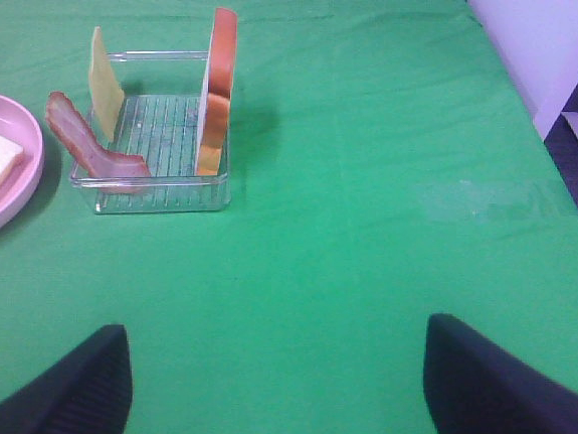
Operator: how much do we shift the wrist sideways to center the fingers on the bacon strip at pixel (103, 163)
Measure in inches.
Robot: 5.9 inches left
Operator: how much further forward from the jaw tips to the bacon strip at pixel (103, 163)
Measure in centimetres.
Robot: 36.1 centimetres
